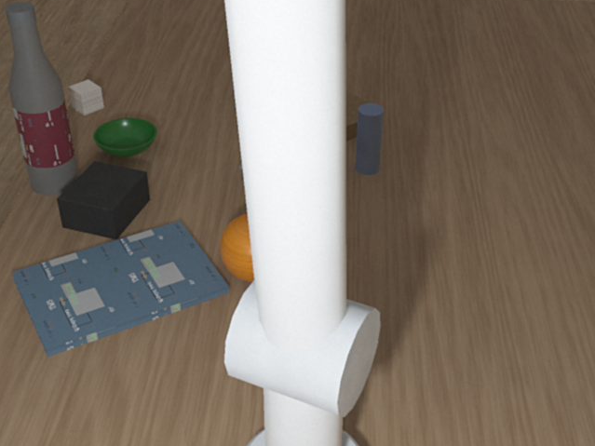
**Question:** Calculate the distance from the book near (116, 286) to pixel (162, 167). Answer in cm. Just the number.
**Answer:** 24.6

**Question:** Tell me the distance between the camera and pixel (12, 401). Answer in cm. Just the number.
**Answer:** 79.0

**Question:** camera to the bowl near (125, 136) distance pls
Answer in cm. Just the number.
**Answer:** 115.7

**Question:** What's the camera's distance to the block near (86, 97) (cm)? Just the number.
**Answer:** 120.0

**Question:** What's the distance to the cylinder near (369, 139) from the camera position (cm)? Just the number.
**Answer:** 106.1

**Question:** In three-dimensional space, how far apart are the block near (86, 97) and the bowl near (125, 136) (cm)? Just the number.
**Answer:** 9.7

